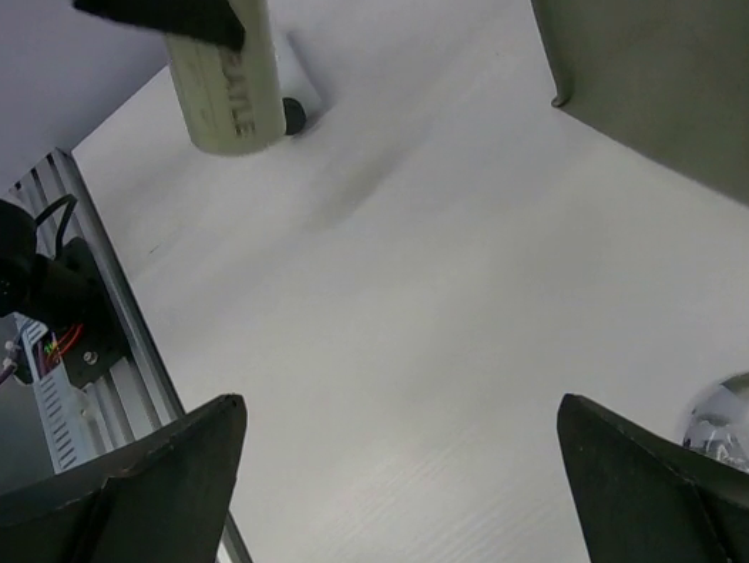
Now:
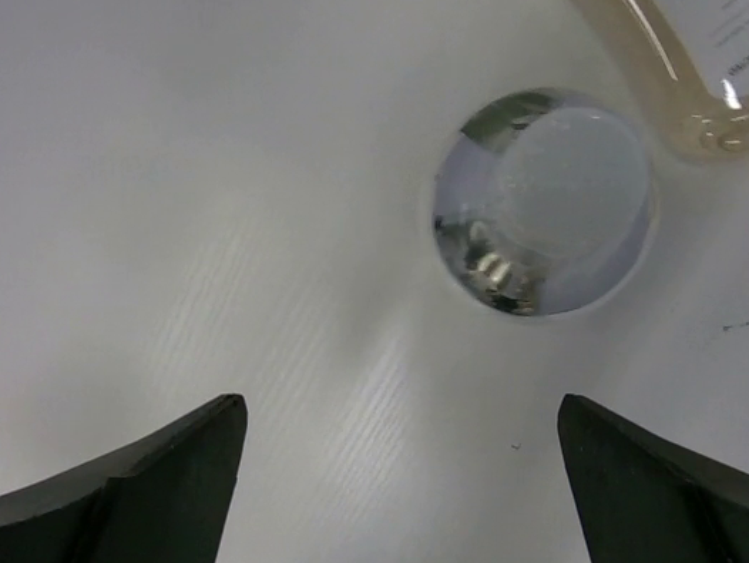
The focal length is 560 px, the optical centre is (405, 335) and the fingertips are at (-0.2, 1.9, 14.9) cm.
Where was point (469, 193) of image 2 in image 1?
[719, 424]
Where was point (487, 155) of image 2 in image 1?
[737, 400]
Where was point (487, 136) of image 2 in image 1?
[744, 387]
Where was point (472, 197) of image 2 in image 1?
[720, 427]
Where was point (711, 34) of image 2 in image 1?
out of view
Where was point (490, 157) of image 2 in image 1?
[740, 401]
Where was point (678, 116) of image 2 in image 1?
out of view
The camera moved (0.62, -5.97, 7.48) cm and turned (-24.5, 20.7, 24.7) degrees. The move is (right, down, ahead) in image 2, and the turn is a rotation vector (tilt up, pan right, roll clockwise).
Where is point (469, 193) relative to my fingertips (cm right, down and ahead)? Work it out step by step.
In image 1: (719, 424)
Lens distortion: small
Corrected for the turn = (719, 424) rotated by (24.5, -20.7, -24.7) degrees = (461, 97)
Disparity in y = 97 - 193 = -96 px
Pixels from centre = 97 - 335 = -238 px
Depth = (focal length · move down - pixels from centre · move ahead) / disparity = (560 · (-5.97) - (-238) · 7.48) / (-96) = (-3343.2 - (-1780.24)) / (-96) = -1562.96 / (-96) = 16.3 cm
Right of the camera = (x - centre x) · depth / focal length = (469 - 405) · 16.3 / 560 = 1.9 cm
Down from the camera = (y - centre y) · depth / focal length = (193 - 335) · 16.3 / 560 = -4.1 cm
From the fingertips = (right, down, depth) - fingertips = (1.9, -4.1, 16.3) - (-0.2, 1.9, 14.9) = (2.1, -6.0, 1.4) cm
Between the fingers? no
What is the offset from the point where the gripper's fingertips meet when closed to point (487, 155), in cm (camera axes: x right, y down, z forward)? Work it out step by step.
In image 1: (737, 400)
Lens distortion: small
Corrected for the turn = (737, 400) rotated by (24.5, -20.7, -24.7) degrees = (469, 67)
Disparity in y = 67 - 155 = -88 px
Pixels from centre = 67 - 335 = -268 px
Depth = (focal length · move down - pixels from centre · move ahead) / disparity = (560 · (-5.97) - (-268) · 7.48) / (-88) = (-3343.2 - (-2004.64)) / (-88) = -1338.56 / (-88) = 15.2 cm
Right of the camera = (x - centre x) · depth / focal length = (487 - 405) · 15.2 / 560 = 2.2 cm
Down from the camera = (y - centre y) · depth / focal length = (155 - 335) · 15.2 / 560 = -4.9 cm
From the fingertips = (right, down, depth) - fingertips = (2.2, -4.9, 15.2) - (-0.2, 1.9, 14.9) = (2.4, -6.8, 0.3) cm
Between the fingers? no
